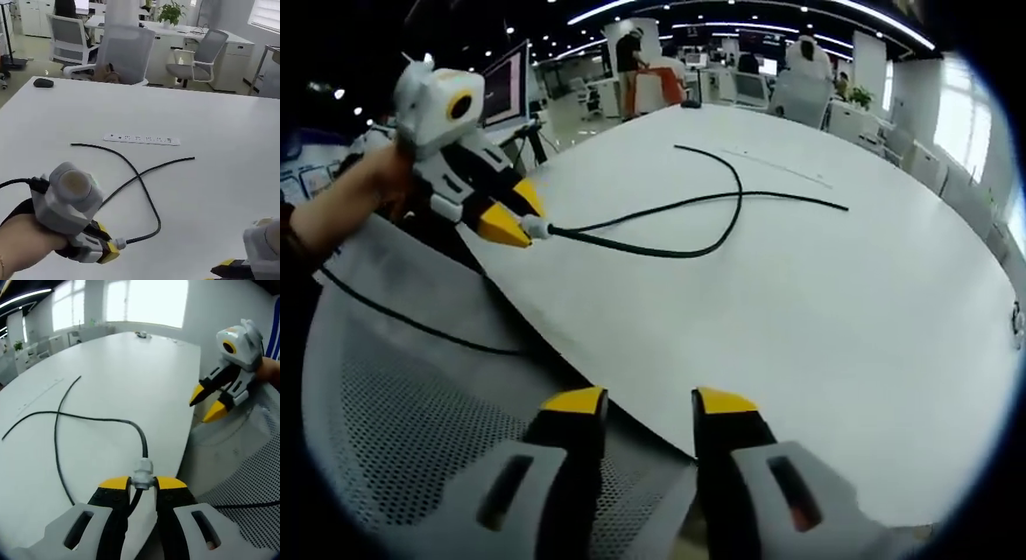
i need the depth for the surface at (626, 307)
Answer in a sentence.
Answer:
The surface at (626, 307) sits about 0.283 metres away.
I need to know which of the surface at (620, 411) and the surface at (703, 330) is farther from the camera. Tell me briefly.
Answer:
Probably the surface at (703, 330).
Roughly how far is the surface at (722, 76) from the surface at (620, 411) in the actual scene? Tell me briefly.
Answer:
Looks like 5.636 metres.
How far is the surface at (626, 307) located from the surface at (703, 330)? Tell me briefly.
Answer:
Straight line: 0.090 metres.
